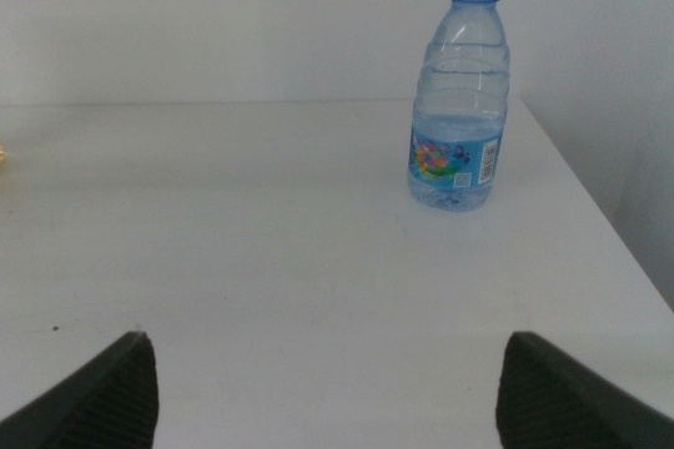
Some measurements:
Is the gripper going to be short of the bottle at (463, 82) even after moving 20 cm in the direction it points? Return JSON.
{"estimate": true}
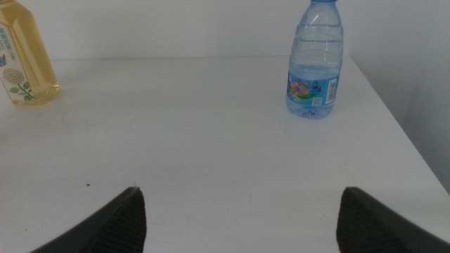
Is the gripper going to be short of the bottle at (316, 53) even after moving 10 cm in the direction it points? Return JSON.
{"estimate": true}
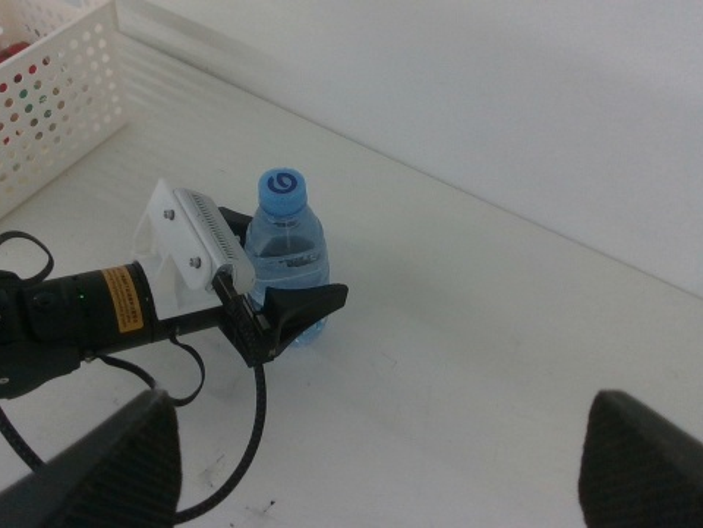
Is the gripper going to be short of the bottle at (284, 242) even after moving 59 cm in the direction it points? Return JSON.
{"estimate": false}
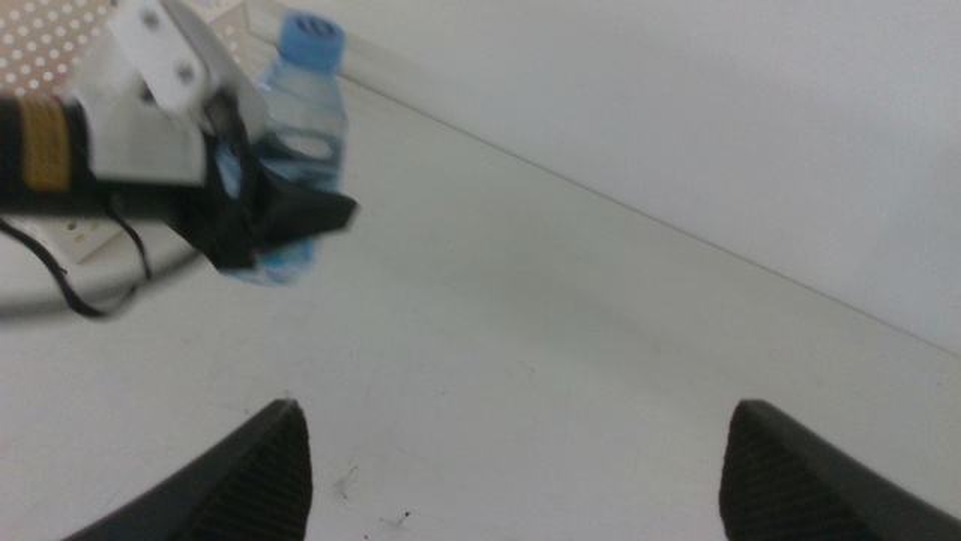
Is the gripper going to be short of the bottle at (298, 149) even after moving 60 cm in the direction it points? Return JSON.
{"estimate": false}
